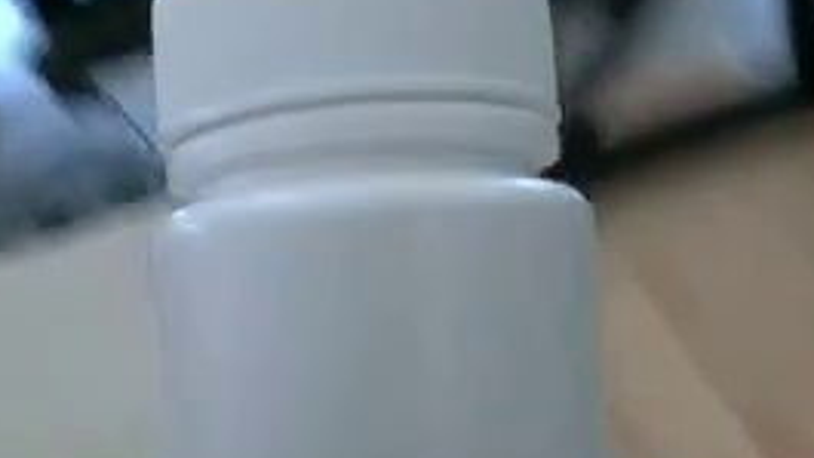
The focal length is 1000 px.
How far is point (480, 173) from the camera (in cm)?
8.0
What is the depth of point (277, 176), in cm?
8.1
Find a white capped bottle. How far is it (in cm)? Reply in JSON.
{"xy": [370, 361], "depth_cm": 7.5}
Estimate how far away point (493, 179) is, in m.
0.080
